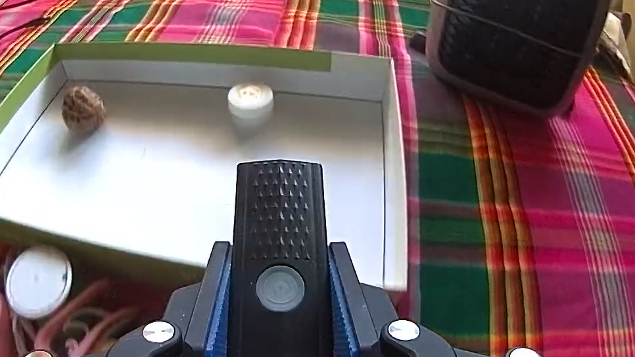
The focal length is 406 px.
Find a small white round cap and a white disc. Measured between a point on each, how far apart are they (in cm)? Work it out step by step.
Small white round cap: pixel (249, 99), depth ~ 23.3 cm
White disc: pixel (39, 280), depth ~ 14.5 cm
Gap in the image plane ~ 12.0 cm
Depth gap = 23.3 - 14.5 = 8.8 cm
Straight-line distance = sqrt(gap in the image plane**2 + depth gap**2) = sqrt(12.0**2 + 8.8**2) = 14.9 cm
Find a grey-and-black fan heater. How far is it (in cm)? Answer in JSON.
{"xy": [521, 7], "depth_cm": 20.1}
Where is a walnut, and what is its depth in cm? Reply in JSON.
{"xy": [82, 107], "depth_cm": 22.6}
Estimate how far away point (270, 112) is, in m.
0.236
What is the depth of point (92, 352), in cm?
14.1
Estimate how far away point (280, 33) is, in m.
0.320
